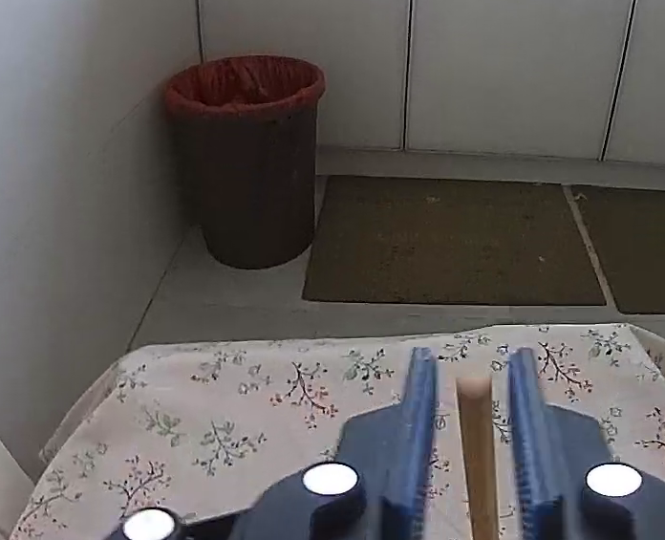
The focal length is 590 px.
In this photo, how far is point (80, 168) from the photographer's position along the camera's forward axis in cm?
70.5

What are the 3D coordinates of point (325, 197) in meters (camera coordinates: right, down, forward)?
(-0.015, -0.142, 1.164)

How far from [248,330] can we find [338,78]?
490 mm

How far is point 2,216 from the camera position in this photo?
55.3 cm

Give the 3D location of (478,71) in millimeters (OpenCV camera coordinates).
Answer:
(257, -363, 1009)

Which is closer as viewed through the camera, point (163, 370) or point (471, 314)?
point (163, 370)

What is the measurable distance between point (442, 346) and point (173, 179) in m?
0.696

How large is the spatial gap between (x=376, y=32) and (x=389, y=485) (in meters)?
1.018

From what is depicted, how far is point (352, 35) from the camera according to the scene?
1003mm

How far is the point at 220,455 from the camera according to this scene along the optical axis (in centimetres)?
41.9

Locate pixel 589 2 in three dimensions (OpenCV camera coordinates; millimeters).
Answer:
(434, -474, 888)

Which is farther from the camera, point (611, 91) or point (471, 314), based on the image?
point (611, 91)

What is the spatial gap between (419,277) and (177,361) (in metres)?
0.559

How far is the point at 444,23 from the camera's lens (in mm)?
960

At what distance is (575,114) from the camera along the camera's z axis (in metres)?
1.034

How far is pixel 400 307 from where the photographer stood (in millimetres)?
918

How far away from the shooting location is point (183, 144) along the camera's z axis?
896mm

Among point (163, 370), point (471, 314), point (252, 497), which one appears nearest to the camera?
point (252, 497)

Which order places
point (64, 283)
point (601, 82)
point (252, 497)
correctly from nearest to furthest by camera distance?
point (252, 497) < point (64, 283) < point (601, 82)

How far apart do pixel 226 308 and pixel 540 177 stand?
2.246 feet

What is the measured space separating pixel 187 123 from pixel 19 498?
0.596 metres

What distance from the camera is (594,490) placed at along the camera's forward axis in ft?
0.230
